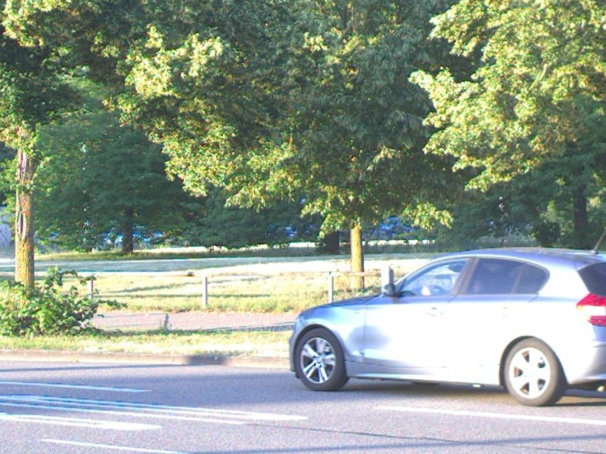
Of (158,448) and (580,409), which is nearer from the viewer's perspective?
(158,448)

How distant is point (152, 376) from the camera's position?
2533 cm

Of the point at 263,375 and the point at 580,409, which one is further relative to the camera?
the point at 263,375

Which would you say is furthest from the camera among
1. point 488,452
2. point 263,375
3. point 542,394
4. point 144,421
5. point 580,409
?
point 263,375

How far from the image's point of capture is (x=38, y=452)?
16517 mm

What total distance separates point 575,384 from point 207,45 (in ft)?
39.8

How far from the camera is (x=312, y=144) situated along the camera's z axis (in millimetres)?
39527

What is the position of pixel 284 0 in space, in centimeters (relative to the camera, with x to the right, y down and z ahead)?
(-26, -313, 3332)

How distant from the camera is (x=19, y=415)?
20.0 m

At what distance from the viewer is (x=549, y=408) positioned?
2132 cm

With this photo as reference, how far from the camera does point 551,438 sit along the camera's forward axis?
1826 centimetres

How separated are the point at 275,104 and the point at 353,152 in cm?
528

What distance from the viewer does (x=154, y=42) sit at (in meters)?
33.8

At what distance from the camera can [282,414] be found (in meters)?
20.3

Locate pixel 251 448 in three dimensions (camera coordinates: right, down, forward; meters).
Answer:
(-0.36, 1.57, 17.08)

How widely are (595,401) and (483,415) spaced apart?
1214 millimetres

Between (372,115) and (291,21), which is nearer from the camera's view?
(291,21)

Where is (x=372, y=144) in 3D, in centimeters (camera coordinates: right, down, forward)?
(112, -132, 3892)

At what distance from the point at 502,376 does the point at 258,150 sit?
13098 millimetres

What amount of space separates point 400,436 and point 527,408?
3.24m

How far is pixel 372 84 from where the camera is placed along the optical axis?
130 feet

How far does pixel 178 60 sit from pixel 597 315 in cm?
1188

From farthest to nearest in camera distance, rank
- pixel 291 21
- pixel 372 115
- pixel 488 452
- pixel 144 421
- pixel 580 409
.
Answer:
1. pixel 372 115
2. pixel 291 21
3. pixel 580 409
4. pixel 144 421
5. pixel 488 452
